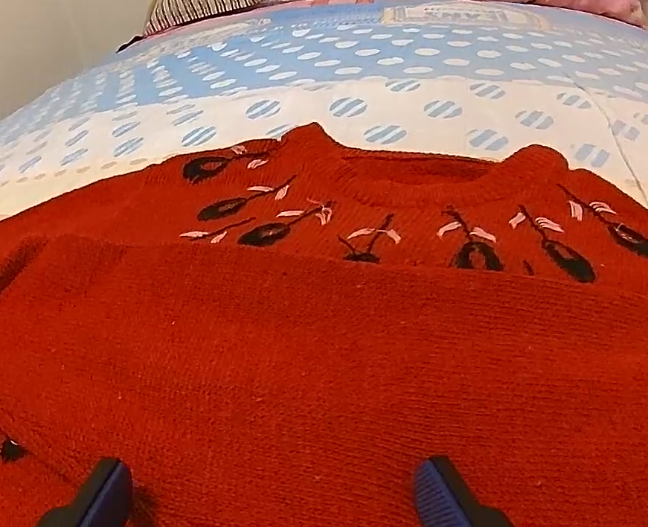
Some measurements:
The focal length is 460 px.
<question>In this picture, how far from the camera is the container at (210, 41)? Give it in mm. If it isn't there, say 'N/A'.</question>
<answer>N/A</answer>
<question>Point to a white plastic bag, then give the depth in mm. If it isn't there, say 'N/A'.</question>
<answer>N/A</answer>
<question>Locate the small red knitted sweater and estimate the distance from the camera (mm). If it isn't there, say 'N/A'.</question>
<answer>(341, 365), 138 mm</answer>
